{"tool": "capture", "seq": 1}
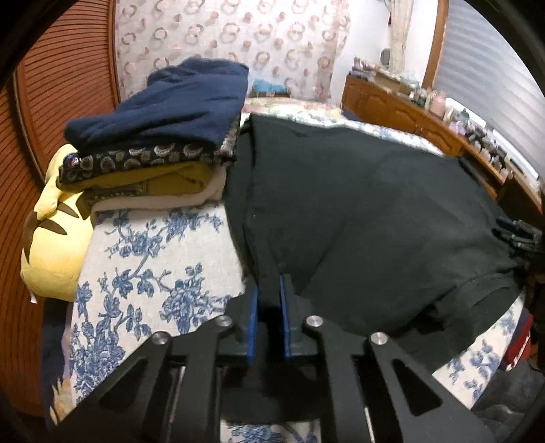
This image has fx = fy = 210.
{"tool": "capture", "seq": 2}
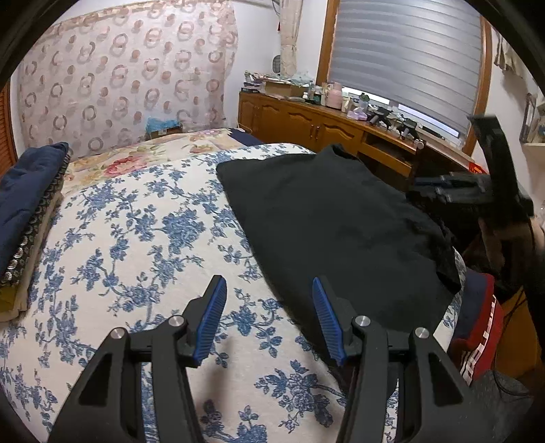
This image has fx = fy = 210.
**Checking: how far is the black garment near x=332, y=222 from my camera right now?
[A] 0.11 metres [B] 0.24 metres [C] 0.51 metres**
B

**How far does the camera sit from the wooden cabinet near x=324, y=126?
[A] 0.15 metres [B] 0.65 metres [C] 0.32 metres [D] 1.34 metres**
D

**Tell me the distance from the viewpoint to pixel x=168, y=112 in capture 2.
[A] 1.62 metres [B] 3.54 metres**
A

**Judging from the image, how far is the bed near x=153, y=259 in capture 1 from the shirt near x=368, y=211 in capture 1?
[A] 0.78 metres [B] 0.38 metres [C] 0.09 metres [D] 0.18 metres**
D

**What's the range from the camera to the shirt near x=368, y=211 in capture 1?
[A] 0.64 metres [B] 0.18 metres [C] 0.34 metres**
B

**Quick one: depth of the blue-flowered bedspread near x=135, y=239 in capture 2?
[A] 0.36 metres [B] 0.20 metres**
B

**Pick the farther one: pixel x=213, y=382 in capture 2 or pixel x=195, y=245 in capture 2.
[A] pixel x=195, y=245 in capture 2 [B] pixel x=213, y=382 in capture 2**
A

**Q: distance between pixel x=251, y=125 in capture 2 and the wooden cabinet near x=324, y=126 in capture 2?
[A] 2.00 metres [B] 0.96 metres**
B

